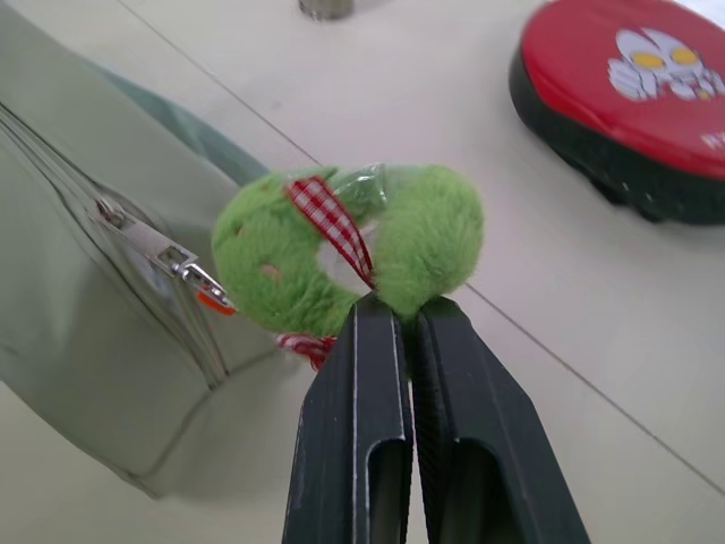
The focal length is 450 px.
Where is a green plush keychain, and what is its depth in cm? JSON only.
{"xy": [273, 229], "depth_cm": 10.6}
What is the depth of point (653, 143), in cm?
31.9
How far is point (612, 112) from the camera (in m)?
0.338
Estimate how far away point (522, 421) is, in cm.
6.2
